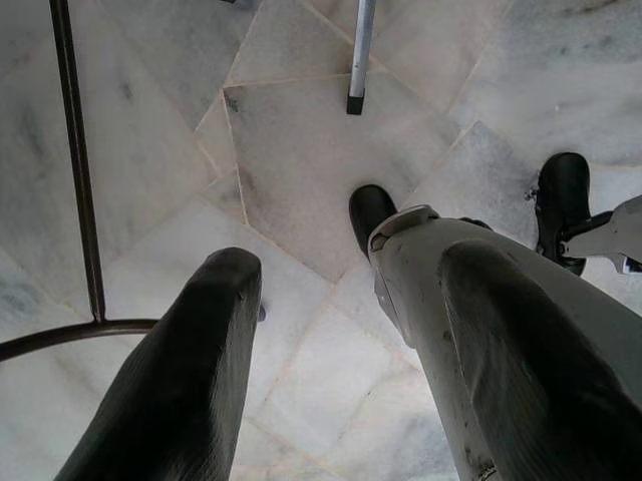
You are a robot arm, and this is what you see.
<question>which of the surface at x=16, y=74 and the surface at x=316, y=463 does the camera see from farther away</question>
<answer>the surface at x=316, y=463</answer>
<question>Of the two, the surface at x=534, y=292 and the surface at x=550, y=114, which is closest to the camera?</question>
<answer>the surface at x=534, y=292</answer>
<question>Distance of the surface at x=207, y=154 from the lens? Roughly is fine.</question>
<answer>roughly 62 centimeters</answer>
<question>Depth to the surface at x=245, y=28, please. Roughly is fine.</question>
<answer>roughly 59 centimeters</answer>
